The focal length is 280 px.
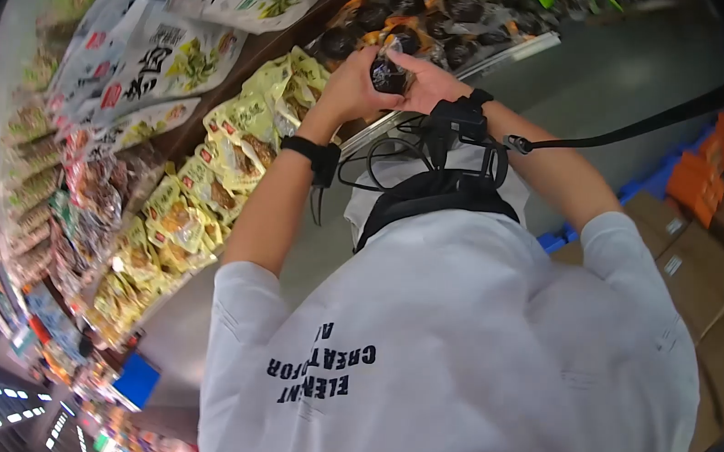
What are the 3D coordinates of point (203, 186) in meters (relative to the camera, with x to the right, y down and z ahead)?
(-0.415, -0.111, 0.650)

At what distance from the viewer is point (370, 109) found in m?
0.377

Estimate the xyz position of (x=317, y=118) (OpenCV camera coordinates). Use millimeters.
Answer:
(-59, -144, 354)

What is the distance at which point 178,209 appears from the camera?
2.136ft

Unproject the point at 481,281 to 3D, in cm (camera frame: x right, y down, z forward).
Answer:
(10.8, 4.8, 23.5)

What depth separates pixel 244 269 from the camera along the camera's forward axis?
0.280m

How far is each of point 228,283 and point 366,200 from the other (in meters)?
0.330

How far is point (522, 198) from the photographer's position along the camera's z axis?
1.566 feet

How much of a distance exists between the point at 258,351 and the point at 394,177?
436 millimetres

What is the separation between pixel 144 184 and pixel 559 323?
0.826m

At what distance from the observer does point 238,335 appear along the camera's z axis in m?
0.229

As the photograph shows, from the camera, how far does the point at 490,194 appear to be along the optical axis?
0.338 metres

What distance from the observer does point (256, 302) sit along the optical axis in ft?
0.854

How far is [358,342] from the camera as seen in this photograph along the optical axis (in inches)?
8.04

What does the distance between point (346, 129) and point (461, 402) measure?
0.597m

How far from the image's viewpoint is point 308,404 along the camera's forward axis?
0.165 metres
